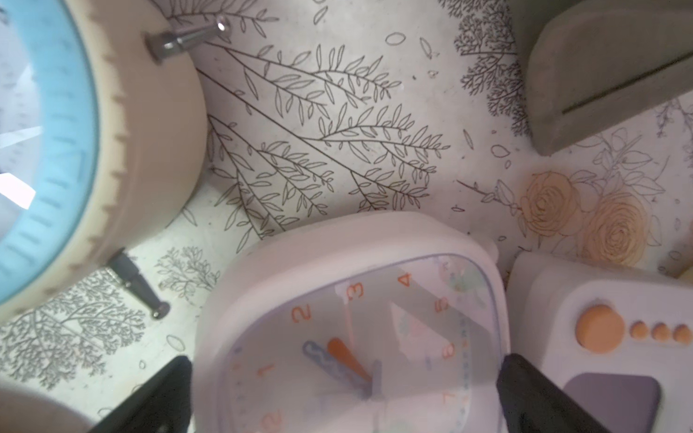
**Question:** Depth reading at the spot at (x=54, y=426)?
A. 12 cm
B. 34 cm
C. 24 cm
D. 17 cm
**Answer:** A

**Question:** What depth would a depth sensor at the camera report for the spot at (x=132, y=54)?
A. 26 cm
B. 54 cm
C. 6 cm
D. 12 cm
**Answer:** C

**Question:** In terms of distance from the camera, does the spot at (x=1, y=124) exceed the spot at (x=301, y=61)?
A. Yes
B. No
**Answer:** B

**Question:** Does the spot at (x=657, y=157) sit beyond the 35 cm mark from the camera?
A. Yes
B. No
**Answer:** B

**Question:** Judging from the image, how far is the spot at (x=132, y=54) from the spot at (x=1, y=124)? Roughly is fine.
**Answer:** 3 cm

